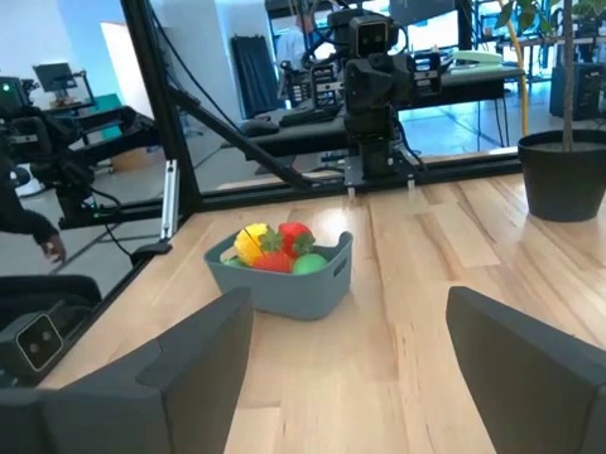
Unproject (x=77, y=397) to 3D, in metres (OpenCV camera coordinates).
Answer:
(-0.022, 0.017, 0.040)

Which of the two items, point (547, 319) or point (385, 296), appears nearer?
point (547, 319)

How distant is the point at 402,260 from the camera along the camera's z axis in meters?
0.49

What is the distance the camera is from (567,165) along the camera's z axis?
47.4 centimetres

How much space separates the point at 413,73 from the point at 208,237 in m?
0.40

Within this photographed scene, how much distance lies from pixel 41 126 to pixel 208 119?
307 mm

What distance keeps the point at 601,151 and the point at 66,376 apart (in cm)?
61.9

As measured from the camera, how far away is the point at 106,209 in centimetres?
84.6

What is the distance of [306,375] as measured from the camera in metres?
0.34

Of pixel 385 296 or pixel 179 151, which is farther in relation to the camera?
pixel 179 151

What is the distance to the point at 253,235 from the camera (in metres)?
0.44

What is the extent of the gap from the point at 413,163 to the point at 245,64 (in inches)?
198.45

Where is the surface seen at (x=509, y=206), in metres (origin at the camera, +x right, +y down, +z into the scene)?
(0.303, -0.031, 0.589)

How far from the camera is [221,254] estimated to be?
474mm

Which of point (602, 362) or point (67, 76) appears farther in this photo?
point (67, 76)

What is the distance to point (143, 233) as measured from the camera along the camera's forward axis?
0.76 metres

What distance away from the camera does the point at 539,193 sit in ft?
1.70

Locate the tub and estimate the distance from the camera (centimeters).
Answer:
[289, 280], 38.6 centimeters
